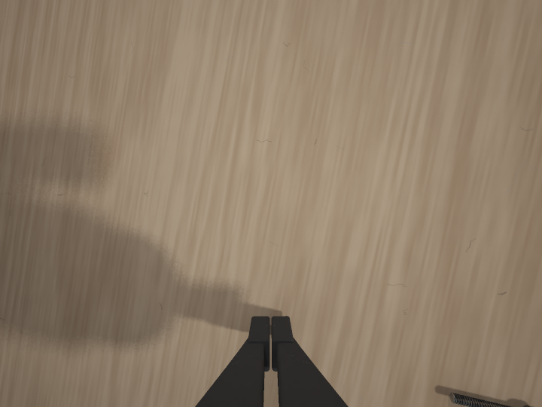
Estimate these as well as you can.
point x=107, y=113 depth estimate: 14.7 cm
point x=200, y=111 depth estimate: 13.6 cm
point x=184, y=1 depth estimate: 13.7 cm
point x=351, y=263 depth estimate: 12.2 cm
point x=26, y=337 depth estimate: 16.0 cm
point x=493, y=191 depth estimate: 11.0 cm
